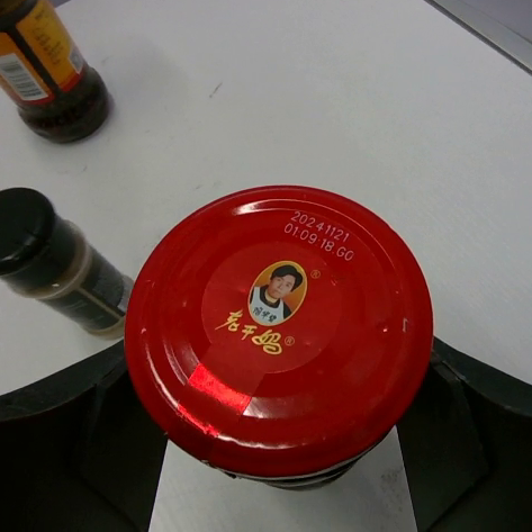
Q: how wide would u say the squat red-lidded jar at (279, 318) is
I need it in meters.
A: 0.061 m, roughly.
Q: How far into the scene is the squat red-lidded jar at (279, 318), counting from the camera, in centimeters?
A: The squat red-lidded jar at (279, 318) sits about 8.8 cm away.
